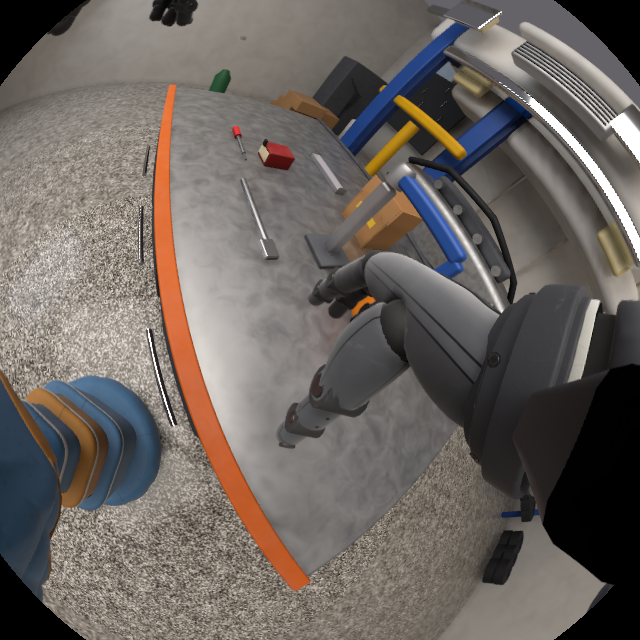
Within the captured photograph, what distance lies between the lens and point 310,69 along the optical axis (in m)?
2.83

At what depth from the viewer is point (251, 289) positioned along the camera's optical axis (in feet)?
1.53

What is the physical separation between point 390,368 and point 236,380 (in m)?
0.34

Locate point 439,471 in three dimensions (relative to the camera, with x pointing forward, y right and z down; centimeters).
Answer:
(169.4, 109.6, 139.0)

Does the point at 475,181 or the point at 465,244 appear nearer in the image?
the point at 465,244

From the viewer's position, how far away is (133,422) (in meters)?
0.67

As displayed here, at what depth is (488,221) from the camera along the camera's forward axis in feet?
9.43

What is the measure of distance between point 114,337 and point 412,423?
1334mm

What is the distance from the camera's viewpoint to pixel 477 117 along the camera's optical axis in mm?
1673

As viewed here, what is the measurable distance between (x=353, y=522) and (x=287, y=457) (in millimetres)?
213

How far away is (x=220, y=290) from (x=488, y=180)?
421.3 centimetres

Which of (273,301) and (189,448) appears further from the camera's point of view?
(189,448)

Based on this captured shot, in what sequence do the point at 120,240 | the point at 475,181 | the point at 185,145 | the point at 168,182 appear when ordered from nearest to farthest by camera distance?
the point at 168,182 → the point at 185,145 → the point at 120,240 → the point at 475,181

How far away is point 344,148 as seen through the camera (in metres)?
1.15

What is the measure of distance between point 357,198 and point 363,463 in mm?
755

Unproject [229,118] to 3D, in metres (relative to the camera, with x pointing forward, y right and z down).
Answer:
(0.714, -0.388, -0.863)

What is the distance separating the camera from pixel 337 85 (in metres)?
2.73

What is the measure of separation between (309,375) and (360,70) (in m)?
4.92

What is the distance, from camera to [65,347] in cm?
69.7

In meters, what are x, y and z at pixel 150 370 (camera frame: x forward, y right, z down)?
(0.948, -0.830, 0.247)

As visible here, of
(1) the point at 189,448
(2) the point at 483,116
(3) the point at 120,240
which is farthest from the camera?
(2) the point at 483,116

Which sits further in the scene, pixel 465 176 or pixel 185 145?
pixel 465 176

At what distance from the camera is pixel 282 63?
2.54 metres
